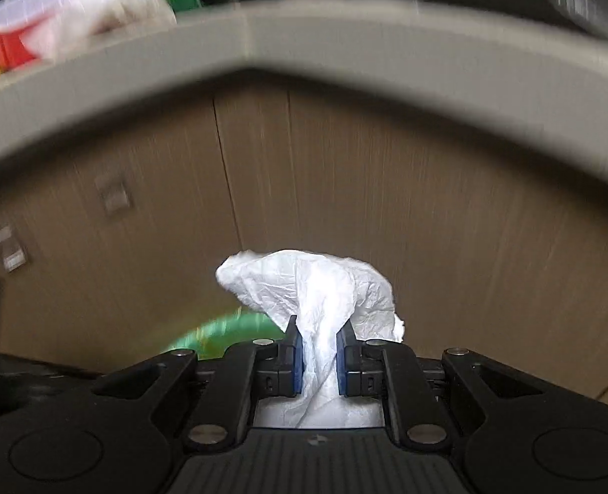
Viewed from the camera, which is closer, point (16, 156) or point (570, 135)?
point (570, 135)

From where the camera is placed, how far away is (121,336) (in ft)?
1.25

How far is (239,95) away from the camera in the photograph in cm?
34.5

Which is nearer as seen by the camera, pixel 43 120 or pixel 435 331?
pixel 43 120

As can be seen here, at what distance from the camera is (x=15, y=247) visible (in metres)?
0.25

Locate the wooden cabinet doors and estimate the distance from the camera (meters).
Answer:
(462, 219), 0.249 meters

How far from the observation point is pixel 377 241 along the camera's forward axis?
333mm

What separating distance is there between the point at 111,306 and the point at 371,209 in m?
0.28

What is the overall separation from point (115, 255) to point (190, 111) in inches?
6.21

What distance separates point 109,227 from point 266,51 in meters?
0.22

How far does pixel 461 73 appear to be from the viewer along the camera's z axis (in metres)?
0.18

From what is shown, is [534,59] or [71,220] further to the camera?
[71,220]

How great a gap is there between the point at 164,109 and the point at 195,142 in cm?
4.9

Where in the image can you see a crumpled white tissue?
(312, 293)

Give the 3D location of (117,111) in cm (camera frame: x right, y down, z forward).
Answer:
(-16.0, -11.4, 27.4)

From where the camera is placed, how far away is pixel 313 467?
1.97 inches

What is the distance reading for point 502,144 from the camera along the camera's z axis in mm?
198

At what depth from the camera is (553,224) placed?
0.635 feet

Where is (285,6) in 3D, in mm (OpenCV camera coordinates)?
(-17, -195, 257)
